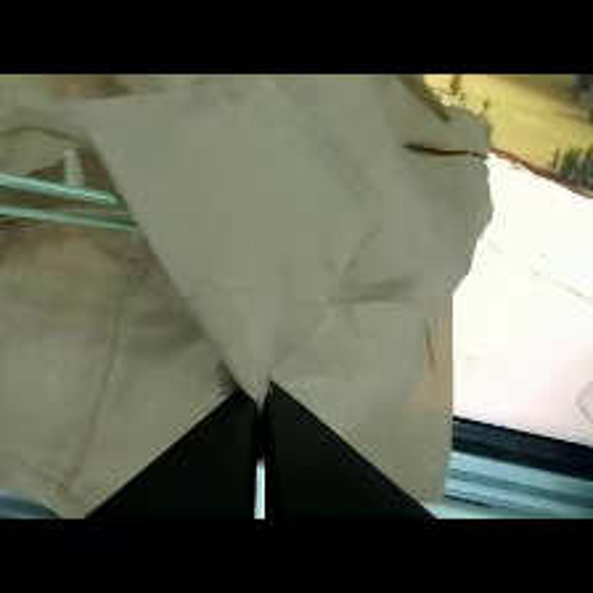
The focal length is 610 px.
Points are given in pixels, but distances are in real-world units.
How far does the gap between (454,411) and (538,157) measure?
193 mm

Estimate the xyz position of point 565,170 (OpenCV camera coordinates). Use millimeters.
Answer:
(213, -110, 423)

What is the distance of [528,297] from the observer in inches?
17.57

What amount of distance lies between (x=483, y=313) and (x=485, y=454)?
4.46 inches

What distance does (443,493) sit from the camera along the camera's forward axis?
18.93 inches

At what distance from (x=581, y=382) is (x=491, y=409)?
6.8 cm

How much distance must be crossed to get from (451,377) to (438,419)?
1.29 inches

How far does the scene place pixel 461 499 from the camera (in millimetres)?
486

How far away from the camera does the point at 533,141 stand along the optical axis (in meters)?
0.419

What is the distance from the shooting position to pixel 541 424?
46.8 cm

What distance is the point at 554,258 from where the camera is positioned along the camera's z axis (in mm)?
438

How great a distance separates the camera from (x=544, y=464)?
475mm

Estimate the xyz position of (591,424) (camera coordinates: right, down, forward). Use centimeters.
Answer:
(25.5, 7.3, 46.5)

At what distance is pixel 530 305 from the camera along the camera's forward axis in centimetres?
44.8

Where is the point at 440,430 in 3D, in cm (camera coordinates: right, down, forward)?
(13.6, 7.5, 45.0)

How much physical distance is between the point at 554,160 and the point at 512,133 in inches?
1.39

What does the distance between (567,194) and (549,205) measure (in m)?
0.014

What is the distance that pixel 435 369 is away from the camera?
0.434 m
